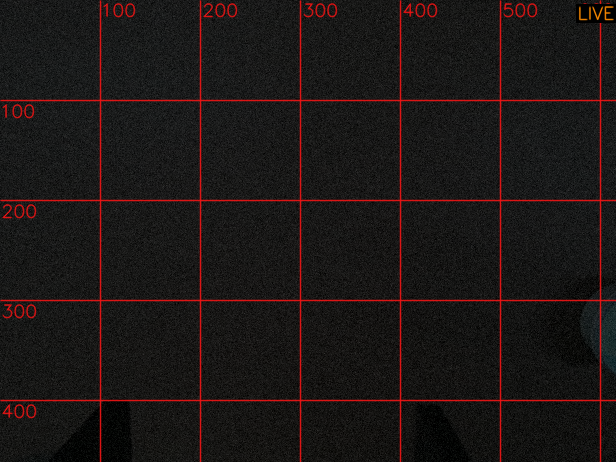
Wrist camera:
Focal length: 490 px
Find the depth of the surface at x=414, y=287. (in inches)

23.7 inches

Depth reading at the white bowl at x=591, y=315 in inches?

23.3 inches

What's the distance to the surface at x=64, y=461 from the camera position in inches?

4.5 inches

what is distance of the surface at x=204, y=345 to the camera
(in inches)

23.8 inches

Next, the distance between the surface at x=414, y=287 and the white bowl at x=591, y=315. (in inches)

8.6 inches

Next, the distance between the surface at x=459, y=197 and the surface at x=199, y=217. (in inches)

12.4 inches

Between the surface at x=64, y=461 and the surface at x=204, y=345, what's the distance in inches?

19.9 inches

